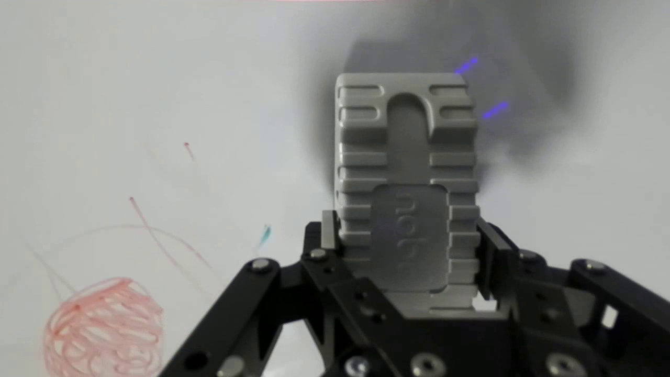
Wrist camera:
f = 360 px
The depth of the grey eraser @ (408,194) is 13.8 cm.
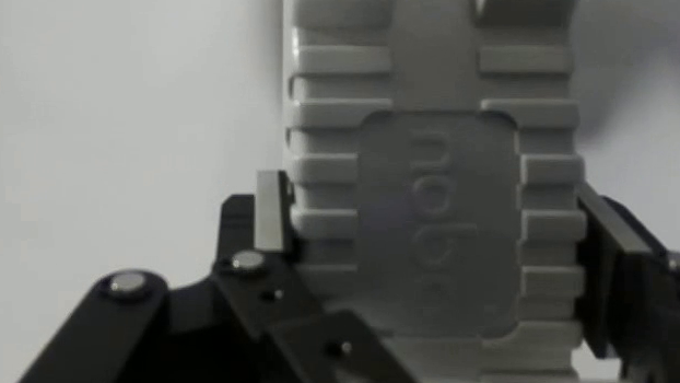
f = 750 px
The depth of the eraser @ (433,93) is 13.9 cm.
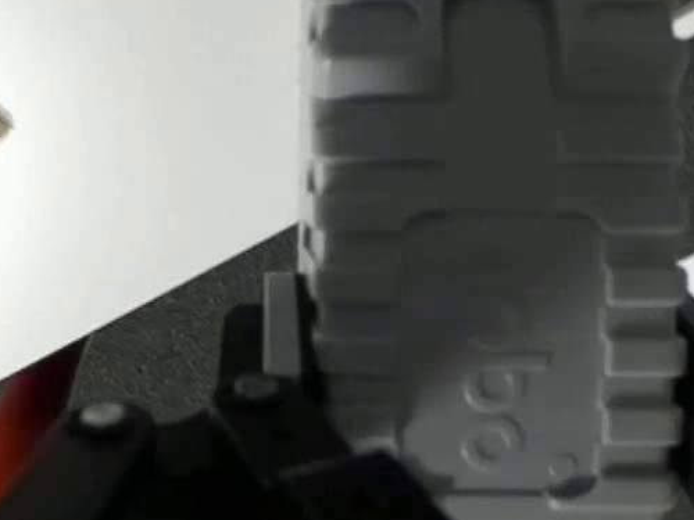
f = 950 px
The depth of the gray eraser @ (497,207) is 14.0 cm.
